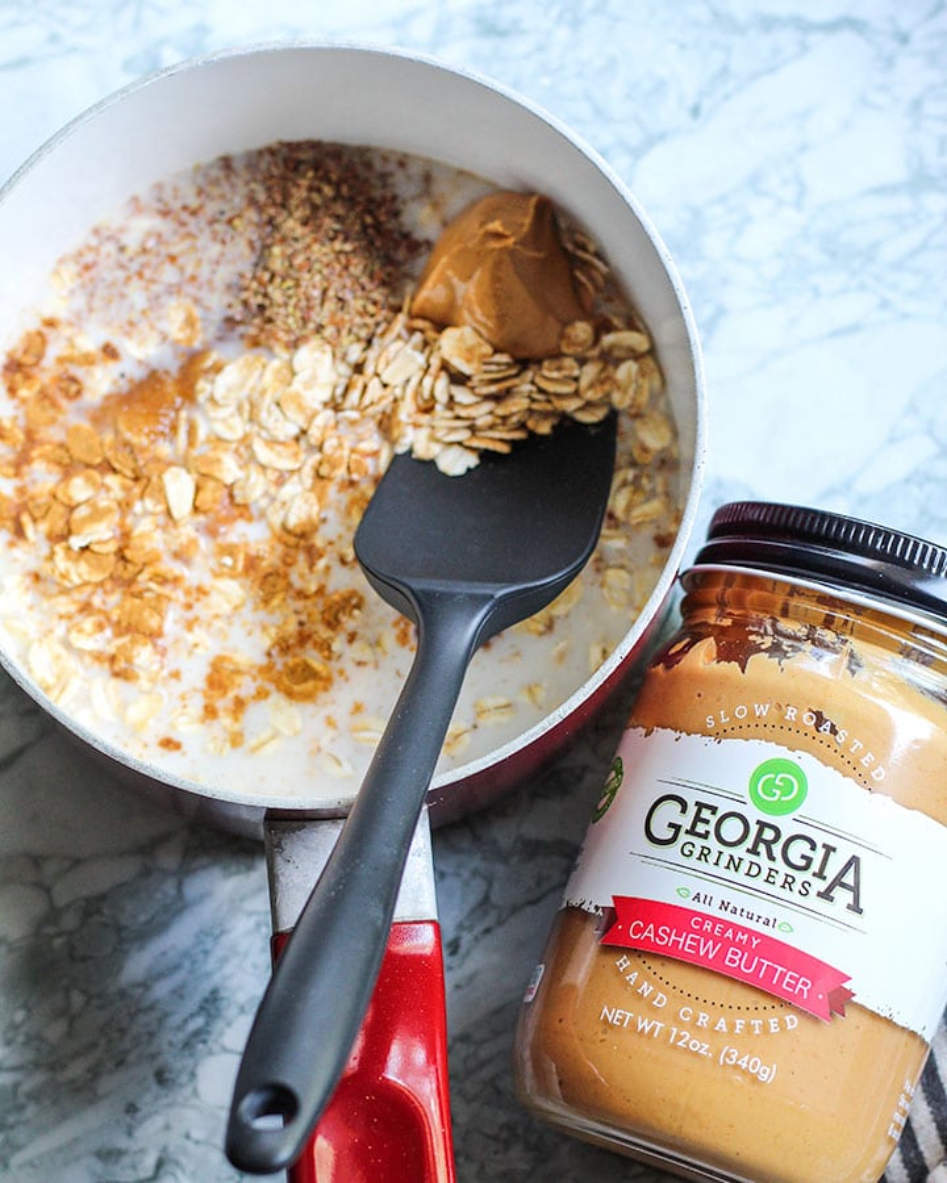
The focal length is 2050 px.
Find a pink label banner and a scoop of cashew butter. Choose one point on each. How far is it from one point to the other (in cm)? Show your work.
Pink label banner: pixel (730, 953), depth ≈ 45.7 cm
Scoop of cashew butter: pixel (503, 275), depth ≈ 53.3 cm
Offset in the image plane ≈ 17.1 cm
Depth offset = 53.3 − 45.7 = 7.6 cm
Total distance = √(offset in the image plane² + depth offset²) = √(17.1² + 7.6²) = 18.7 cm
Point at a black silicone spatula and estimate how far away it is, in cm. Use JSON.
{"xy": [454, 611], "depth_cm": 48.5}
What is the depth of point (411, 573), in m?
0.50
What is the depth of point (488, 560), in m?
0.51
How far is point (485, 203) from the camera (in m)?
0.54
